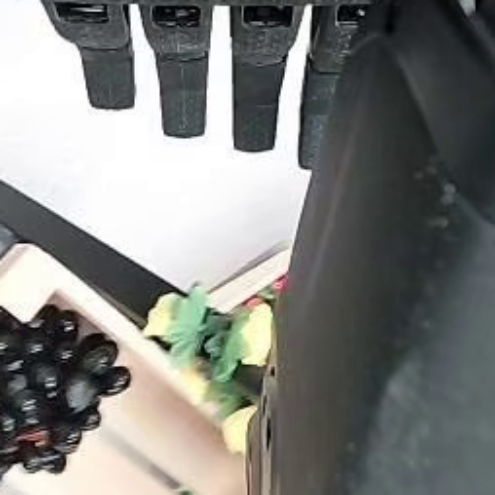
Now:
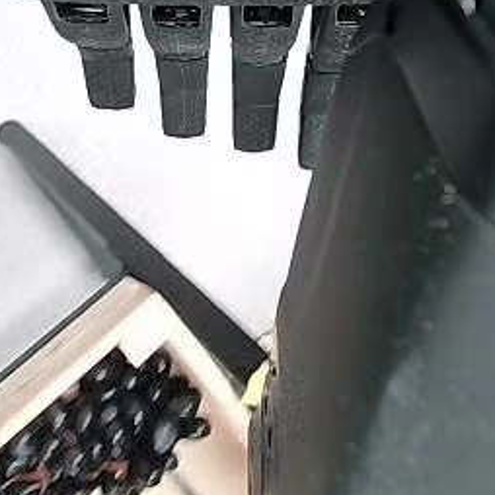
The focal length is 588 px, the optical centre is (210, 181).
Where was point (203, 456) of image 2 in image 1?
[132, 409]
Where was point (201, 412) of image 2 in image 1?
[119, 363]
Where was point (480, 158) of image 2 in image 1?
on the gripper
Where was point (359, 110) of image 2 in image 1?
on the gripper
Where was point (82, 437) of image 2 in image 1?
out of view
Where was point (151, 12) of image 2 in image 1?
on the gripper
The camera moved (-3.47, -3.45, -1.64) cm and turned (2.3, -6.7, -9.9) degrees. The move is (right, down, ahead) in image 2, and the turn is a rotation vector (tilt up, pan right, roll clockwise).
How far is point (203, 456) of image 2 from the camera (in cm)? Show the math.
Same point in image 1: (132, 409)
Lens distortion: small
Without the rotation = (132, 409) rotated by (-2.3, 6.7, 9.9) degrees = (160, 422)
Disparity in x = 160 − 203 = -43 px
Pixels from centre = 160 − 210 = -50 px
Depth = (focal length × move right − pixels from centre × move ahead) / disparity = (588 × (-3.47) − (-50) × (-1.64)) / (-43) = (-2040.36 − 82) / (-43) = -2122.36 / (-43) = 49.4 cm
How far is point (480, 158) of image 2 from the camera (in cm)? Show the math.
Same point in image 1: it moves with the camera, so can't triangulate
Estimated depth ≈ 4.6 cm
